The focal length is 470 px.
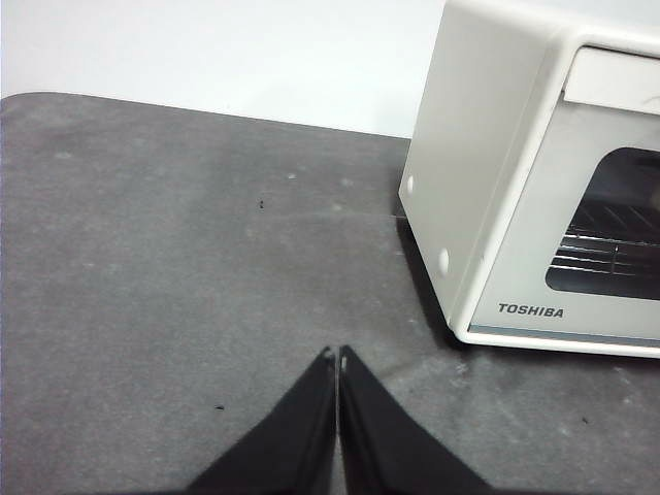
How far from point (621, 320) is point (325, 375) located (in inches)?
10.24

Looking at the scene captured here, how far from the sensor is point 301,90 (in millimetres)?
674

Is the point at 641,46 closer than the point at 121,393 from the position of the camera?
Yes

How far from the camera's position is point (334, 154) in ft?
2.02

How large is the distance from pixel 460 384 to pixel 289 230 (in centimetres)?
20.6

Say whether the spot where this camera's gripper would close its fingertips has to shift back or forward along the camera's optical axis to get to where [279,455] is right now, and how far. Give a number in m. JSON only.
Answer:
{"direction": "back", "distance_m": 0.050}

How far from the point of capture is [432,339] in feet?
1.07

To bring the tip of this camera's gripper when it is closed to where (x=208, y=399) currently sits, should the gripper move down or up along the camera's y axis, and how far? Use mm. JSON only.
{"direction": "down", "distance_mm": 53}

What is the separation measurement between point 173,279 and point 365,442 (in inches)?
11.51

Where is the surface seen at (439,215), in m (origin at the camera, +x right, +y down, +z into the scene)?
(0.073, -0.024, 0.336)

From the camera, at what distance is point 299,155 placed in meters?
0.59

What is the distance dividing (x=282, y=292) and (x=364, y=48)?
436 mm

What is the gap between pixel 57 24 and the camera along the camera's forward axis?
608 mm

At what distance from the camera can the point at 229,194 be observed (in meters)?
0.47

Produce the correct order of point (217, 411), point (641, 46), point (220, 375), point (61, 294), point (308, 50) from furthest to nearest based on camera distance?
point (308, 50), point (61, 294), point (220, 375), point (217, 411), point (641, 46)

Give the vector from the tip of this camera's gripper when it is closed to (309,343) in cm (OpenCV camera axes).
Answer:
(-1.9, 3.3, 18.2)

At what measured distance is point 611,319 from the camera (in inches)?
11.42

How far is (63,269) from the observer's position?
1.092 ft

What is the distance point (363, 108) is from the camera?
69.2cm

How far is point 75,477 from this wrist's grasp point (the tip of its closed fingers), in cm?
16.5

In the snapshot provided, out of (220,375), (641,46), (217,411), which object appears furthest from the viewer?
(220,375)

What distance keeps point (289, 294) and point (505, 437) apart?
0.559 feet

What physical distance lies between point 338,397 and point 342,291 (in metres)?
0.26

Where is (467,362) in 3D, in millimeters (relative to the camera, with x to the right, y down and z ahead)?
(87, 76, 313)

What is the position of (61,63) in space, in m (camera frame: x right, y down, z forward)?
(-0.373, -0.249, 0.633)

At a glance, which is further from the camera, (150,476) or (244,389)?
(244,389)

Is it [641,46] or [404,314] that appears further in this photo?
[404,314]
